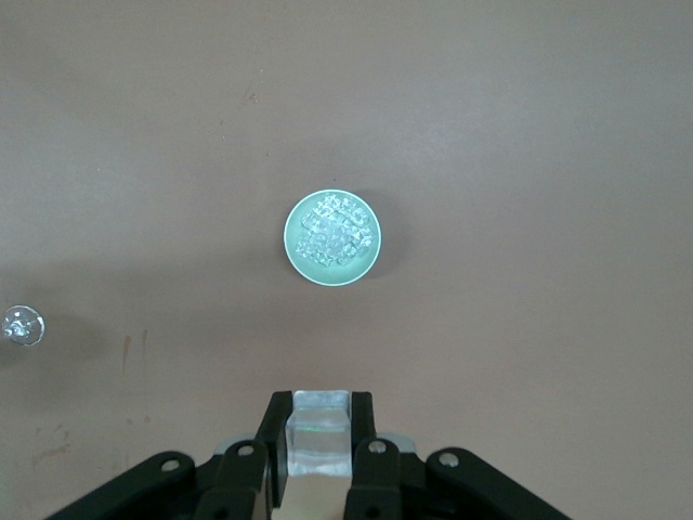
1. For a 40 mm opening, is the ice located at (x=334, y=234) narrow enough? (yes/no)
no
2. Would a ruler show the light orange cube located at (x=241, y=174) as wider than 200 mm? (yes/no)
not in this picture
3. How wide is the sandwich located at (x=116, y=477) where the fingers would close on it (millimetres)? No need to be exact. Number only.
not in this picture
